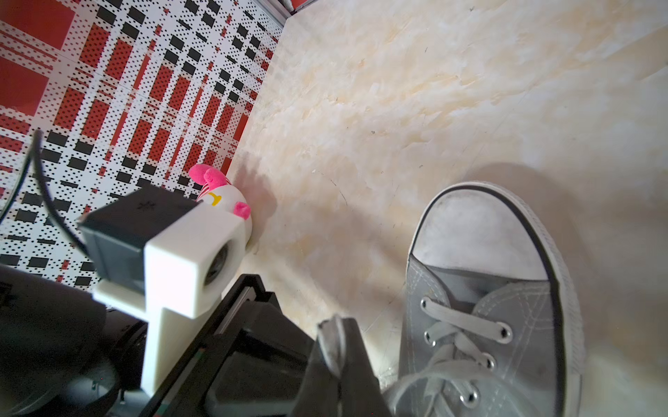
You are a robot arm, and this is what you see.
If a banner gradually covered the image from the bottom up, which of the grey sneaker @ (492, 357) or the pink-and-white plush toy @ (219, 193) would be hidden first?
the grey sneaker

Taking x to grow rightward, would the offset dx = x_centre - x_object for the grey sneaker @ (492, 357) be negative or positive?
negative

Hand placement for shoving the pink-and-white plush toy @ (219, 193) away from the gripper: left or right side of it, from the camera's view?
right

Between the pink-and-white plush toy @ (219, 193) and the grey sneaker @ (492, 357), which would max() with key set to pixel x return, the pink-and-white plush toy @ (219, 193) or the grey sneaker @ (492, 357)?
the grey sneaker

